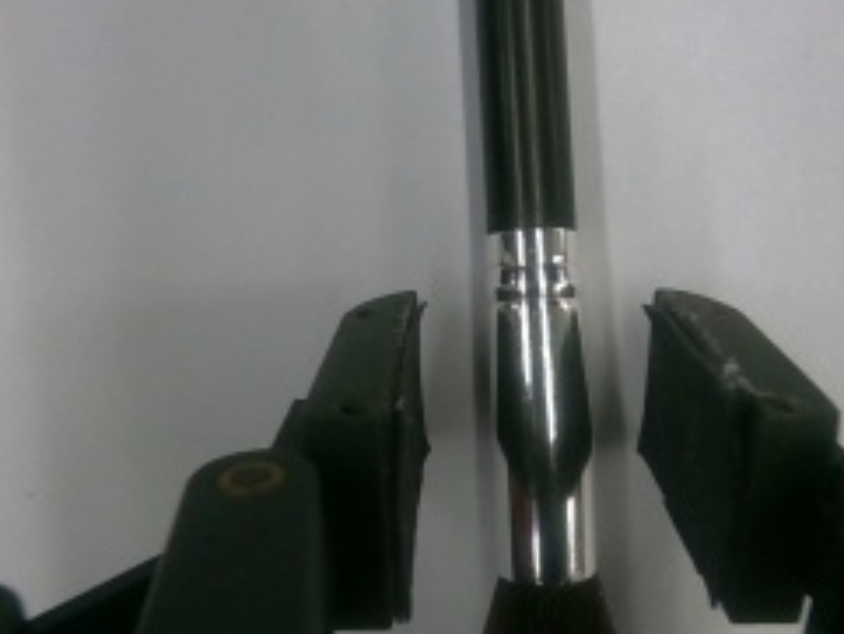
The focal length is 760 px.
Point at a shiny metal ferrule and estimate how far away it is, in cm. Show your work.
Location: (541, 404)
Endpoints: (526, 229), (557, 581)
Size in pixels = √((557 - 526)² + (581 - 229)²) = 353 px
True size ≈ 4.3 cm
Depth = focal length × true size / size in pixels = 760 × 4.3 / 353 = 9.3 cm
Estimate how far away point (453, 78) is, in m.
0.106
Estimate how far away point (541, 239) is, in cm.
9.2
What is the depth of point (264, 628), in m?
0.048
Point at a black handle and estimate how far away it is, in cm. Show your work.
Location: (523, 19)
Endpoints: (485, 95), (565, 91)
Size in pixels = √((565 - 485)² + (95 - 91)²) = 80 px
True size ≈ 1.1 cm
Depth = focal length × true size / size in pixels = 760 × 1.1 / 80 = 10.5 cm
